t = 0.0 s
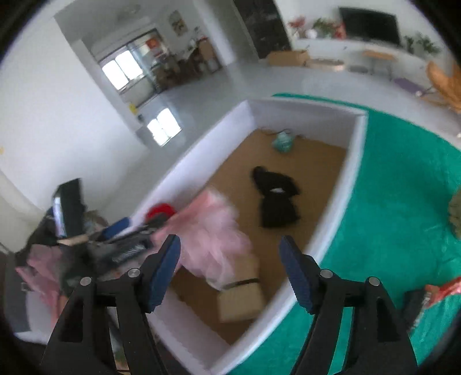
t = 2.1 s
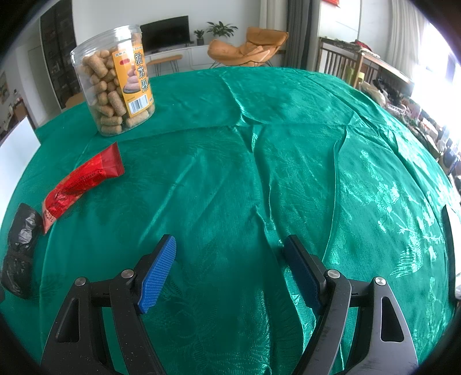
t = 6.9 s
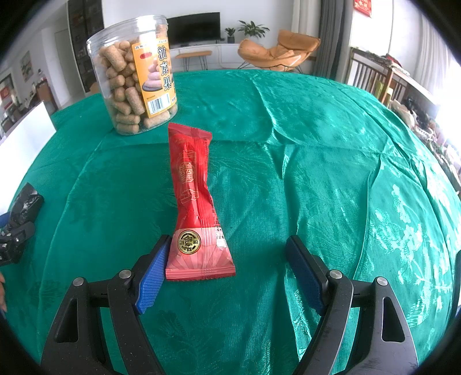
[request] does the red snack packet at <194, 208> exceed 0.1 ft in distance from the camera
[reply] Yes.
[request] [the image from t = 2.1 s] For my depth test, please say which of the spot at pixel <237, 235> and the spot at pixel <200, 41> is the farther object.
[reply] The spot at pixel <200, 41>.
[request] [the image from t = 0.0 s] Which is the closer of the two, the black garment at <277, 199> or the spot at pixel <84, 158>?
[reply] The black garment at <277, 199>.
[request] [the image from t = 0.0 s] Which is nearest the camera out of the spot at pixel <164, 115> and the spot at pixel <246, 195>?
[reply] The spot at pixel <246, 195>.
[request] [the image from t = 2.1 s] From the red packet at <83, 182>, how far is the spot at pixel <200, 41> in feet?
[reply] ~10.0 ft.
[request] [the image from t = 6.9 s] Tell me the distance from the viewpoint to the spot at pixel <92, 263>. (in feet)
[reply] ~0.3 ft.
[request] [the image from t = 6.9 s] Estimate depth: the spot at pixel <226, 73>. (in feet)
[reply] ~1.2 ft.
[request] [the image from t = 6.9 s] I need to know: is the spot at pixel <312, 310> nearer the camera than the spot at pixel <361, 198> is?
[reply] Yes.
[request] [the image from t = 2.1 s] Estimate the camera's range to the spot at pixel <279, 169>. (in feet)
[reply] ~0.5 ft.
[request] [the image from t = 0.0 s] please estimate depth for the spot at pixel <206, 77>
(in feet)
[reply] ~11.4 ft.
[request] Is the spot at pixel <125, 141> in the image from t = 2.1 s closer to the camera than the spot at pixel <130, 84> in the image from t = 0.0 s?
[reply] Yes.
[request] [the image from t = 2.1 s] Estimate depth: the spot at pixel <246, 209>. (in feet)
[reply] ~0.5 ft.
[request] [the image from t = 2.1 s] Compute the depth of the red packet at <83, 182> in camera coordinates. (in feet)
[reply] ~0.5 ft.
